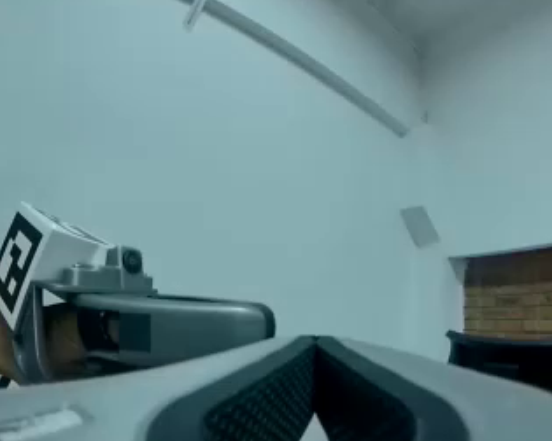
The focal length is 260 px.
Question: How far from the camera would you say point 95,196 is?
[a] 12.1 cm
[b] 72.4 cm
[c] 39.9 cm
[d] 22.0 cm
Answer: [b] 72.4 cm

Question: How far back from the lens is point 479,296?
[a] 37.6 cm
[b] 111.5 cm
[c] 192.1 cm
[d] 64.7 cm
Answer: [b] 111.5 cm

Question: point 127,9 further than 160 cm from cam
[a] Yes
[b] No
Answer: [b] No

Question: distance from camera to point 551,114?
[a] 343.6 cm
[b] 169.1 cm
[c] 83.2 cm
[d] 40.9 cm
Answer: [c] 83.2 cm

